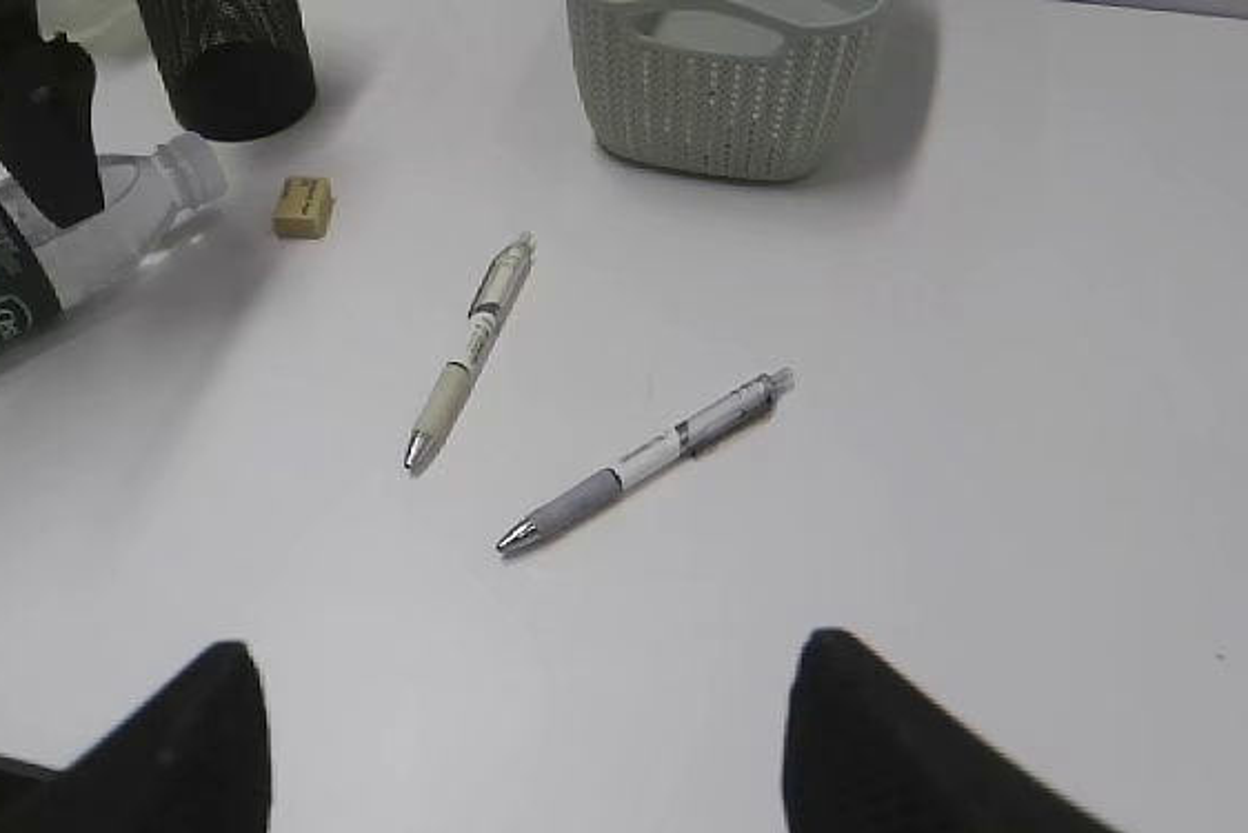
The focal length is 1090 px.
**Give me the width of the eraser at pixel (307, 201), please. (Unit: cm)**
2.5 cm

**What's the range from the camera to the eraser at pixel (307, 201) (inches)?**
20.2 in

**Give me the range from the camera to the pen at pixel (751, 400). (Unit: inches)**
16.9 in

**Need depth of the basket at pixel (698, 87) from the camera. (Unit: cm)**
48.2 cm

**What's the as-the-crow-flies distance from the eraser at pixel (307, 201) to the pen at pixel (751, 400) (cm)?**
23.2 cm

